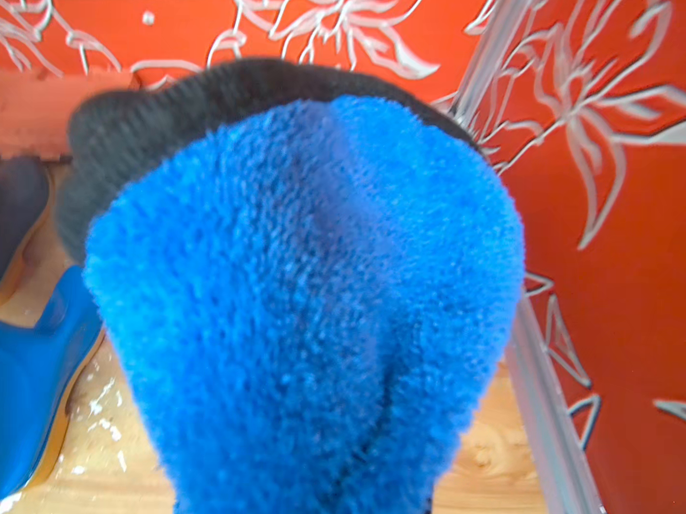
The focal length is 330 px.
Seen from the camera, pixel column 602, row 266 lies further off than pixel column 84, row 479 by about 94 mm.
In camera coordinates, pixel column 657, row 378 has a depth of 345 mm.
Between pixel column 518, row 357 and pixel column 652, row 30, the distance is 338 mm.
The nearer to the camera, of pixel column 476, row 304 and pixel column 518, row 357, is pixel column 476, row 304.
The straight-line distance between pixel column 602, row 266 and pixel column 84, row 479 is 587 mm.
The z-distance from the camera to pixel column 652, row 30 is 347 mm.
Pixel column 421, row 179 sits 81 mm from the camera.
